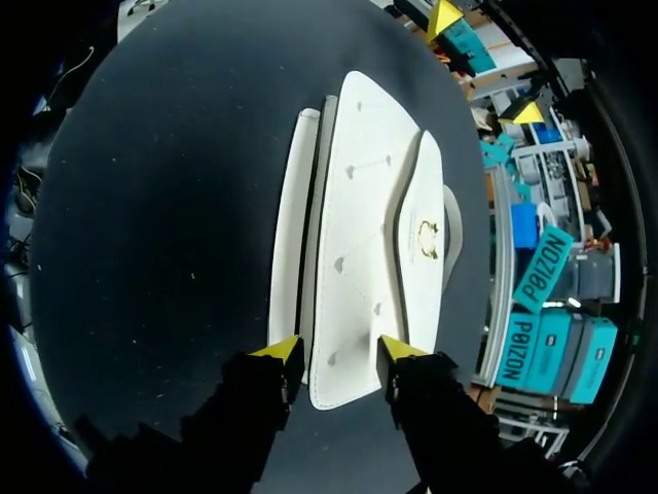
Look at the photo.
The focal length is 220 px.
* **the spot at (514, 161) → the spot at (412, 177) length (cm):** 283.6
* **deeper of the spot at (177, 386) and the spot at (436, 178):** spot at (436, 178)
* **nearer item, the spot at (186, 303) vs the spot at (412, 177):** spot at (186, 303)
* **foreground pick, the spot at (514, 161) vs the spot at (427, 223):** spot at (427, 223)
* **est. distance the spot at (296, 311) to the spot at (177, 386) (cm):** 10.5
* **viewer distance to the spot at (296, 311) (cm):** 14.6
